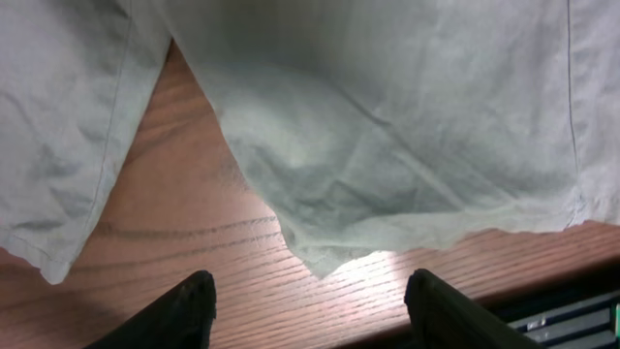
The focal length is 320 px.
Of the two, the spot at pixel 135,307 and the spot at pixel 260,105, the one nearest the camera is the spot at pixel 260,105.
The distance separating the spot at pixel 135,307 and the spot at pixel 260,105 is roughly 17.8 centimeters.
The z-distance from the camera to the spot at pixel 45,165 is 19.8 centimeters.
